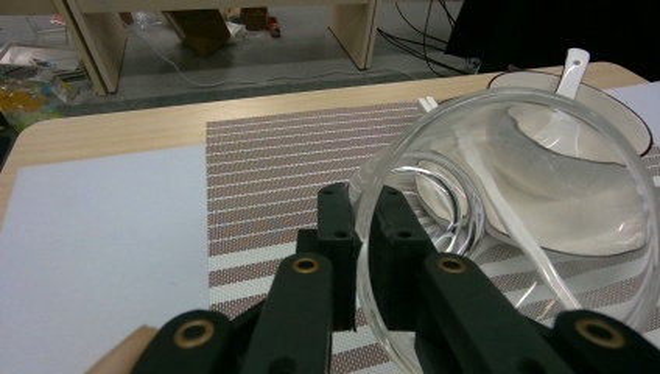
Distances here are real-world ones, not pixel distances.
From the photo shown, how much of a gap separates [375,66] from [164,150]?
167.5 cm

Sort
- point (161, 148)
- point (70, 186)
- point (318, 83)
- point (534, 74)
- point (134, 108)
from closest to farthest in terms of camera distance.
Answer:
point (70, 186) < point (534, 74) < point (161, 148) < point (134, 108) < point (318, 83)

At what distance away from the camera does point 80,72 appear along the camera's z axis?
1414mm

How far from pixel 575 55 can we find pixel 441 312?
1.064 ft

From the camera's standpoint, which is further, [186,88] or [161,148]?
[186,88]

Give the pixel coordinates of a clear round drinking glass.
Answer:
(530, 217)

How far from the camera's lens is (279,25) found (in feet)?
6.722

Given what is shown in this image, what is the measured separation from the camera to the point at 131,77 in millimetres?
1542

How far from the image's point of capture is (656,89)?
0.438 m

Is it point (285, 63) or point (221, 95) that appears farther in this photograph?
point (285, 63)

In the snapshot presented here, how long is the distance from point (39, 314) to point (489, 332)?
243 mm

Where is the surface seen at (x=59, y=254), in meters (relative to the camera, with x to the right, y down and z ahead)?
(-0.175, 0.044, 0.218)

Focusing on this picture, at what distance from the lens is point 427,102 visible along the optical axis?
30.4 cm

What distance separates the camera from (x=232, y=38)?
71.40 inches

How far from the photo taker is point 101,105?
4.528 ft

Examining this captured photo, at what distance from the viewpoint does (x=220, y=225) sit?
0.243m

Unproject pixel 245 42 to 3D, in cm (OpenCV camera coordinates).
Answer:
(-46.5, -80.1, 186.1)

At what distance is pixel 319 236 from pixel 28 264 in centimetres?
23.2
